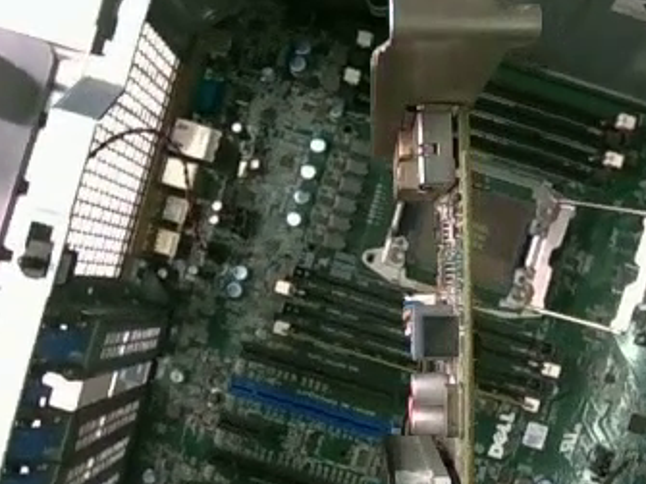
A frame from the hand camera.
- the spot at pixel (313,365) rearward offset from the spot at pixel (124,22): 0.119 meters.
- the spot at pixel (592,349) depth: 0.403 meters.
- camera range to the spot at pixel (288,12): 0.430 meters.
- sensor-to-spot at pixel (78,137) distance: 0.278 meters.
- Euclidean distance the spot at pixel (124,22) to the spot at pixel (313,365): 0.201 meters.
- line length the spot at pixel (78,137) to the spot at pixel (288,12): 0.188 meters.
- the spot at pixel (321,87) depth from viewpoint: 0.425 meters.
